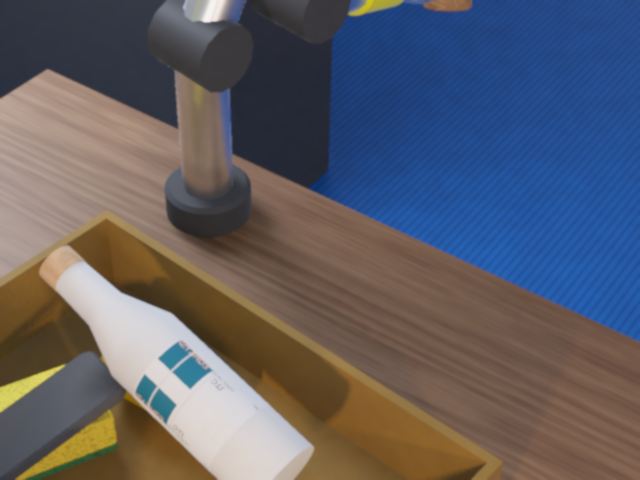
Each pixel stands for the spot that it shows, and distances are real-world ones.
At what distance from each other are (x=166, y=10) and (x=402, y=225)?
1468mm

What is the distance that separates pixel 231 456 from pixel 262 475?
25 millimetres

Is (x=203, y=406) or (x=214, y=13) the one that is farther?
(x=214, y=13)

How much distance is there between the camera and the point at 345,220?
1145 mm

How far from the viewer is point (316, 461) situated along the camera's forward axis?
93.2 centimetres

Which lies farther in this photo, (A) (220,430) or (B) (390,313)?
(B) (390,313)

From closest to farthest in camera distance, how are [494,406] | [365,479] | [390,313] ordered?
1. [365,479]
2. [494,406]
3. [390,313]

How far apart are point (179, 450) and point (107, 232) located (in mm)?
207

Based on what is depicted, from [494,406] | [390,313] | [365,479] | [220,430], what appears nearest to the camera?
[220,430]

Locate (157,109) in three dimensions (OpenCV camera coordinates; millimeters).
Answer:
(-288, -231, 2186)

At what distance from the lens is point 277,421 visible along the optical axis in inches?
32.60

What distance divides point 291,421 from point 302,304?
0.13m

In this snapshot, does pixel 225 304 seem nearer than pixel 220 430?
No

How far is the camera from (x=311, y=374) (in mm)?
937

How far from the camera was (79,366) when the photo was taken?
2.988 feet

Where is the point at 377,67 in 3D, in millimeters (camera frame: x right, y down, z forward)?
(133, -400, 2864)

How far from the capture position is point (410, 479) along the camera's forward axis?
919 millimetres

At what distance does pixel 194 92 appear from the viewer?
1034 millimetres

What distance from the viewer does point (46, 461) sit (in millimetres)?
905

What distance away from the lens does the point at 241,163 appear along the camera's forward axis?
3.958 feet

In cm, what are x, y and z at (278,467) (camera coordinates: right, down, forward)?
(-2.7, 14.8, 80.5)

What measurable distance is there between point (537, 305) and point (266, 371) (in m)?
0.25
